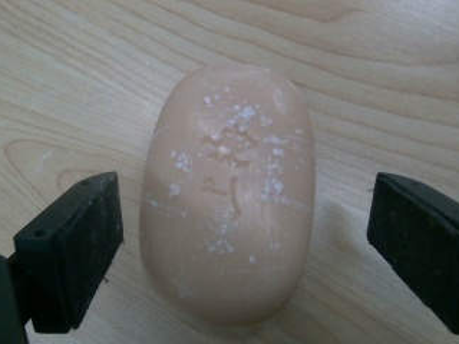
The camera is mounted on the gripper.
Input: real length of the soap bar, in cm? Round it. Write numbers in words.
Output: eight centimetres
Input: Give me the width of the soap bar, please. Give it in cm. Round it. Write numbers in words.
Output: five centimetres
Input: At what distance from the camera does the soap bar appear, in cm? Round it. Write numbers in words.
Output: nine centimetres
